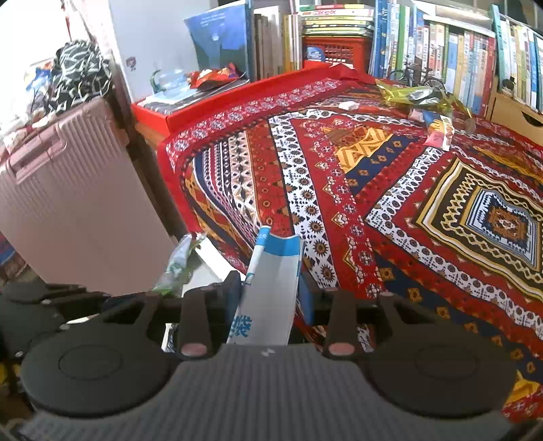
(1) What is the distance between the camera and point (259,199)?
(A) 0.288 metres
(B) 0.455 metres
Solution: A
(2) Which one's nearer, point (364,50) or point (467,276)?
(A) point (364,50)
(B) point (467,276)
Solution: B
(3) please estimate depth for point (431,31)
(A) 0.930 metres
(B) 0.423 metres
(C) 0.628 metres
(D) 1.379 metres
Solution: B
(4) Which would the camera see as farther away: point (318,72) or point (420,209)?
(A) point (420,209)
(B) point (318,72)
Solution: B
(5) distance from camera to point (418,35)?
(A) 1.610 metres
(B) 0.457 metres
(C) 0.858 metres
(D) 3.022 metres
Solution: B
